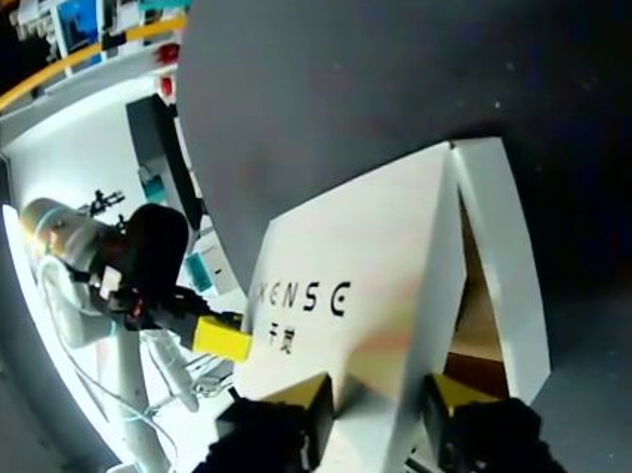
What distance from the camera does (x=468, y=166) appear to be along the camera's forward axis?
10.8cm

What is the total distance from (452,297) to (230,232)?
569 mm

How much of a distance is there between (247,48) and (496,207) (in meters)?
0.30

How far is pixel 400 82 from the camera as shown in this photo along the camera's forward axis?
0.15 m

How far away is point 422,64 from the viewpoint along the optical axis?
13.7cm

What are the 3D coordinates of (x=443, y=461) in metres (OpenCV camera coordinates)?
(0.034, 0.066, 0.067)

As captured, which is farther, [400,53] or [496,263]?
[400,53]

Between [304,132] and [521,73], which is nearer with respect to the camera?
[521,73]

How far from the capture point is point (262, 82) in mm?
286

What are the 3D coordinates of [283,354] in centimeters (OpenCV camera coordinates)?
(-2.2, 7.0, 17.8)

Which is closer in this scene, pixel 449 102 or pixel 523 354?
pixel 523 354

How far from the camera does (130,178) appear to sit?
274.5 cm

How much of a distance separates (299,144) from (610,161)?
0.24 meters

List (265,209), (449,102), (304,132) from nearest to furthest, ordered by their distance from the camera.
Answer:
(449,102) < (304,132) < (265,209)

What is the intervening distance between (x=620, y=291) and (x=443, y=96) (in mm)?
130

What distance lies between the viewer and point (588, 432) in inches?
4.36

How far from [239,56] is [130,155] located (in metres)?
3.14

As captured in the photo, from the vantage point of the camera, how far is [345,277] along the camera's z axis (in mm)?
150

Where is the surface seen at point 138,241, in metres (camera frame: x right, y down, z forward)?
(-0.165, 0.002, 0.253)

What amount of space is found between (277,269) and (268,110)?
0.546 ft

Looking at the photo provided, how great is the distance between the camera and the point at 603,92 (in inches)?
2.72

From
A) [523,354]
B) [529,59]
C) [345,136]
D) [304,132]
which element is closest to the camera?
[529,59]

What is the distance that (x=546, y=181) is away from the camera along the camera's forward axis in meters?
0.11
